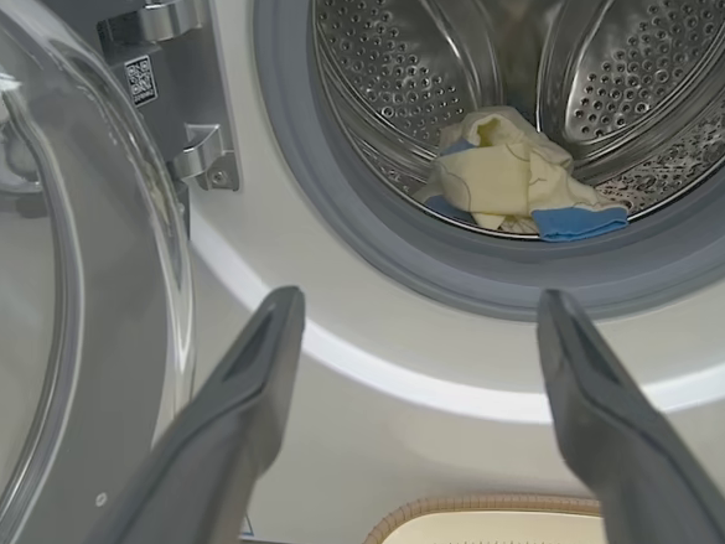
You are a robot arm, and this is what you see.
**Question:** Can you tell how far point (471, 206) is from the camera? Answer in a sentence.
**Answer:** That's 19.4 in.

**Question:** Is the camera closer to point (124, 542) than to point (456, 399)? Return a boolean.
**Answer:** true

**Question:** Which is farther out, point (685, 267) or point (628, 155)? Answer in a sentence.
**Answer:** Point (628, 155) is the farther one.

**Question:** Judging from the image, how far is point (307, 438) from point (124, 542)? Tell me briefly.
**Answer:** ~16.7 in

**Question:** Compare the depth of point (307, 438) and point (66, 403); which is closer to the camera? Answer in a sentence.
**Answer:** Point (66, 403) is the nearer one.

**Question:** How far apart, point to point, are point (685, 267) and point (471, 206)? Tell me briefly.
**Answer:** About 7.2 in apart.

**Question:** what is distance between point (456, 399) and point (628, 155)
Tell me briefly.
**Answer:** Around 15.3 in, point to point.

